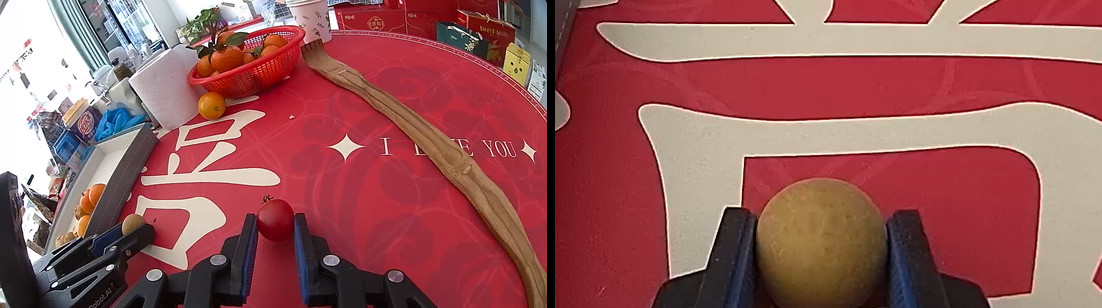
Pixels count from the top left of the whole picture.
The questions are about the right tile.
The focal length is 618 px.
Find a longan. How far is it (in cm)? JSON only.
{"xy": [821, 247], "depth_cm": 10.3}
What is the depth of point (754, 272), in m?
0.11
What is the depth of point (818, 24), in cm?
17.0
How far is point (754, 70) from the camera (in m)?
0.16
